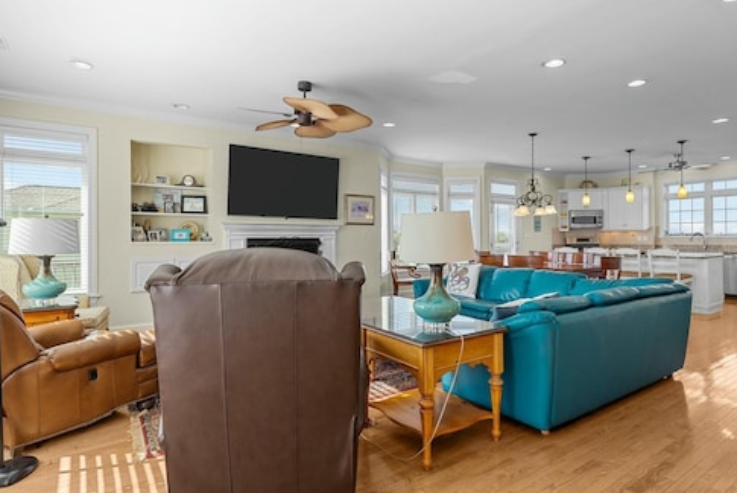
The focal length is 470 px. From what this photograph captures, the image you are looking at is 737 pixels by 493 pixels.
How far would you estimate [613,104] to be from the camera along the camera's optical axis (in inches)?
195

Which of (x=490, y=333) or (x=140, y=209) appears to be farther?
(x=140, y=209)

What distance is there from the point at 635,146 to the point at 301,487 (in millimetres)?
7435

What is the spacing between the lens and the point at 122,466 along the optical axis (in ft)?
8.30

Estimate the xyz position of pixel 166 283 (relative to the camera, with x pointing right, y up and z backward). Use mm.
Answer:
(-706, -129, -1677)

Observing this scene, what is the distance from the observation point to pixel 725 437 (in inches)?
105

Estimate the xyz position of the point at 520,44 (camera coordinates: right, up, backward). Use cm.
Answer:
(116, 153, -344)

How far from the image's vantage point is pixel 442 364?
2.48 metres

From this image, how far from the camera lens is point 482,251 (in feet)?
29.1

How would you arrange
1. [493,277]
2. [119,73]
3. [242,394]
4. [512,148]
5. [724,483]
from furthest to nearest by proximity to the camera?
[512,148]
[493,277]
[119,73]
[724,483]
[242,394]

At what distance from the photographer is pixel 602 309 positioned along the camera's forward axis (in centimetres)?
301

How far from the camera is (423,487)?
7.34 ft

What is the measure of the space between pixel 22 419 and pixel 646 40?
4.69 metres

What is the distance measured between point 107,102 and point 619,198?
9743 millimetres

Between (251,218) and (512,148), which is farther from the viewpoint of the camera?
(512,148)

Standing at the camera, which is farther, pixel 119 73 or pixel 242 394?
pixel 119 73

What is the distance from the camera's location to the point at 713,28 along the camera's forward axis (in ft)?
10.1

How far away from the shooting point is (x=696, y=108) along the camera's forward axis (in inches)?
200

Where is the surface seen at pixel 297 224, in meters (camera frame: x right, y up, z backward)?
(-0.98, 0.31, -6.49)

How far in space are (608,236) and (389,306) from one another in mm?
8946

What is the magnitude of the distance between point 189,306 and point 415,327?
4.57 ft

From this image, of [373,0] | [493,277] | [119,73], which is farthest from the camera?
[493,277]

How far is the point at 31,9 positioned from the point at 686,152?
8.86 meters
